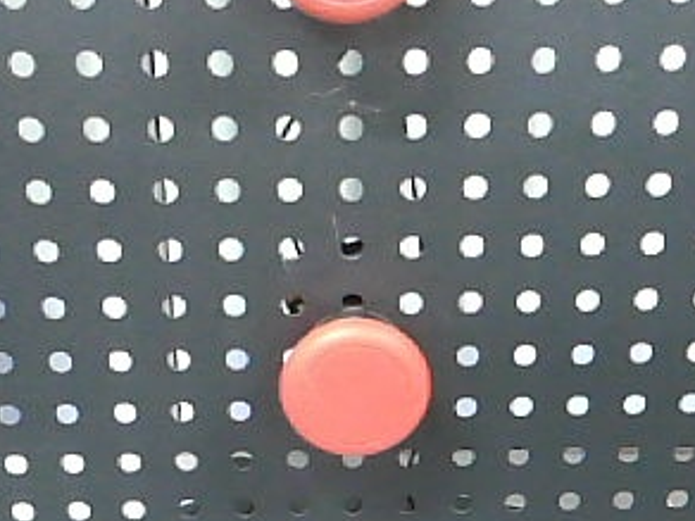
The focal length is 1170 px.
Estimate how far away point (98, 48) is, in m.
0.281
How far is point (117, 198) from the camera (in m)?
0.298
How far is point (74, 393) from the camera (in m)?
0.321
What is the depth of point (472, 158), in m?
0.297
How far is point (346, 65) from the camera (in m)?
0.285
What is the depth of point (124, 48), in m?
0.282
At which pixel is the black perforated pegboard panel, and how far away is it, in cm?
(172, 412), 32.5 cm
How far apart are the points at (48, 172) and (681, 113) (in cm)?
16.0
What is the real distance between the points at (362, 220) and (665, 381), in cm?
9.6
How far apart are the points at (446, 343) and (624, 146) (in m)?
0.069
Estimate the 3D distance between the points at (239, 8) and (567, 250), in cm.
10.3
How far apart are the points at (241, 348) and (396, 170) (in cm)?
6.4
